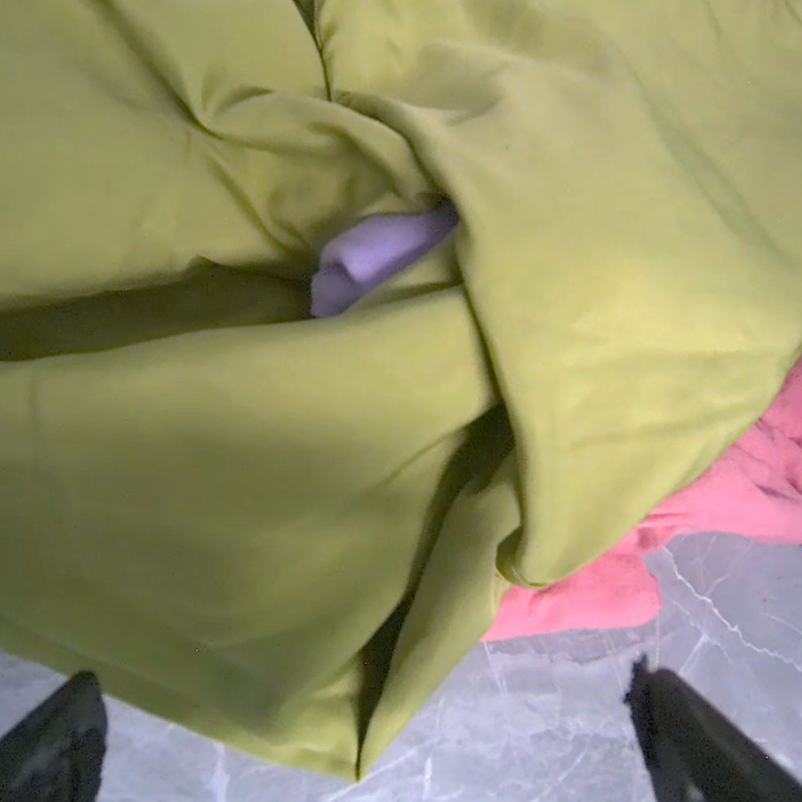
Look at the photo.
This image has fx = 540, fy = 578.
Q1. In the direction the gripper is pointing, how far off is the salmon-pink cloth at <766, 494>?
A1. 12.4 cm

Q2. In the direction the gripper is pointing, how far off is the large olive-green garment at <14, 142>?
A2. 6.9 cm

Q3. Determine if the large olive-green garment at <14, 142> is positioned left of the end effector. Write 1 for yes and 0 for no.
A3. 1

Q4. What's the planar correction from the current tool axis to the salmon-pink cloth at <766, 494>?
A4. right by 16.7 cm and down by 5.0 cm

